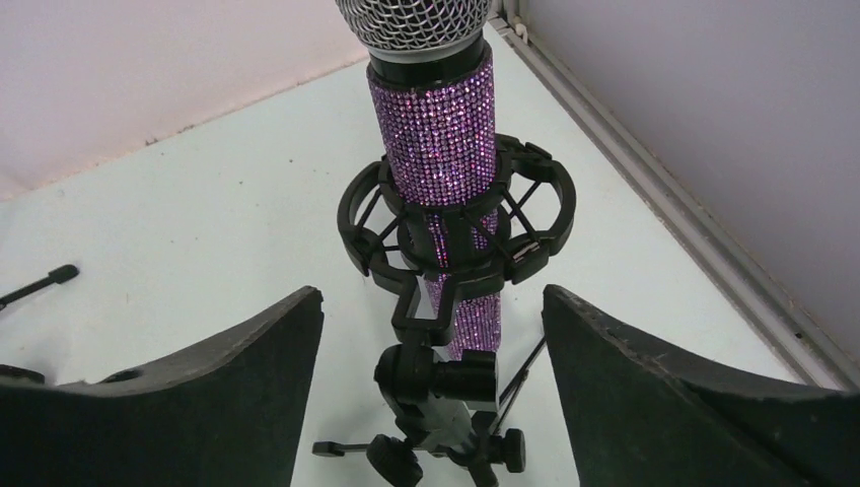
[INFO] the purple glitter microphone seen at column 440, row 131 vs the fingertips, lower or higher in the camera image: higher
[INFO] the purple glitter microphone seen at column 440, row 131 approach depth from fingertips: 4 cm
